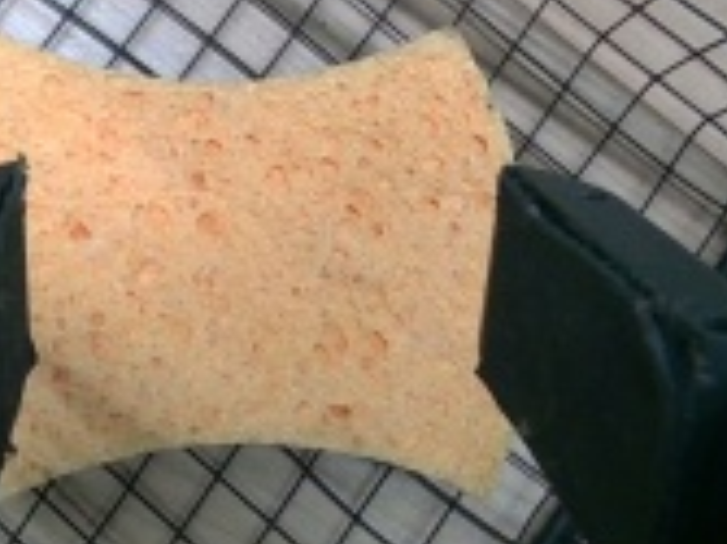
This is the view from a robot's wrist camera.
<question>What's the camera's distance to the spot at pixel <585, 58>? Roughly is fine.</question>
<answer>Seen from the camera, the spot at pixel <585, 58> lies at a depth of 196 mm.</answer>
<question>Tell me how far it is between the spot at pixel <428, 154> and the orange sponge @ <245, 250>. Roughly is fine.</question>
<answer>Measured point to point, the spot at pixel <428, 154> and the orange sponge @ <245, 250> are 34 mm apart.</answer>
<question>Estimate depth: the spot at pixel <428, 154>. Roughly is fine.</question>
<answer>From the lens, the spot at pixel <428, 154> is about 161 mm away.</answer>
